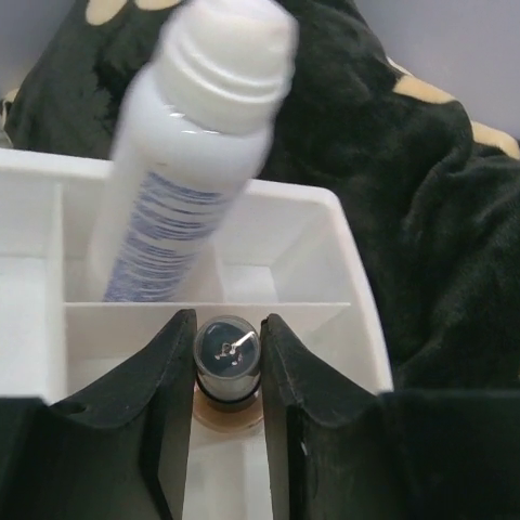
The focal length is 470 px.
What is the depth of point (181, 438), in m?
0.109
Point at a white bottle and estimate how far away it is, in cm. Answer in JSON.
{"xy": [208, 91], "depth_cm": 11.3}
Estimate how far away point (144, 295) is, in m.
0.180
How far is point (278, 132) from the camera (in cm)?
29.0
